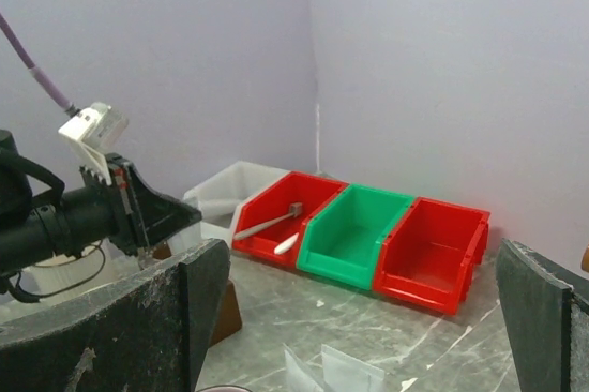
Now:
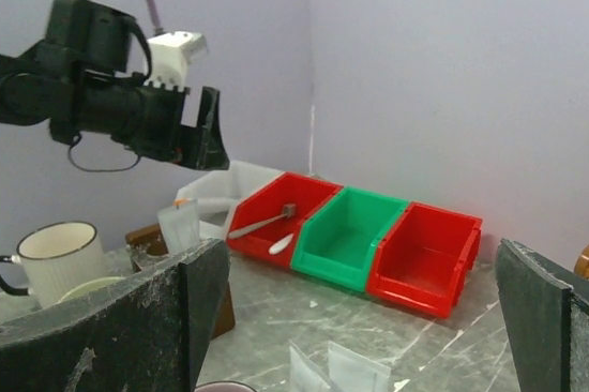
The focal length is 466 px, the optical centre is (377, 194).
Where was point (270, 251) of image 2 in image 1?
[275, 251]
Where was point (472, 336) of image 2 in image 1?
[481, 333]
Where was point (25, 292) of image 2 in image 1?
[36, 300]
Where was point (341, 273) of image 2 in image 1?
[346, 272]
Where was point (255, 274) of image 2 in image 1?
[262, 275]
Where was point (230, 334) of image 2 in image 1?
[237, 336]
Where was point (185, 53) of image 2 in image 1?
moved
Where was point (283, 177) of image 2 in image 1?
[288, 176]
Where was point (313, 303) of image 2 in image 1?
[320, 303]
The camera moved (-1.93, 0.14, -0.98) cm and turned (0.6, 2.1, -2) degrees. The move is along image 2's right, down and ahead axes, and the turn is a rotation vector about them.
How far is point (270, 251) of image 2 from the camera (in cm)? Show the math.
Same point in image 1: (275, 251)
Lens distortion: small
With the camera's turn undone = (275, 251) rotated by (-0.6, -2.1, 2) degrees = (255, 253)
Disparity in x = 255 - 270 = -15 px
Pixels from centre = 255 - 377 = -122 px
Depth = (focal length * move right - pixels from centre * move ahead) / disparity = (466 * (-1.93) - (-122) * (-0.98)) / (-15) = (-899.38 - 119.56) / (-15) = -1018.94 / (-15) = 67.9 cm
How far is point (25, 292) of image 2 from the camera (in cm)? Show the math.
Same point in image 1: (36, 300)
Lens distortion: too large to triangulate
Estimated depth ~ 59.9 cm
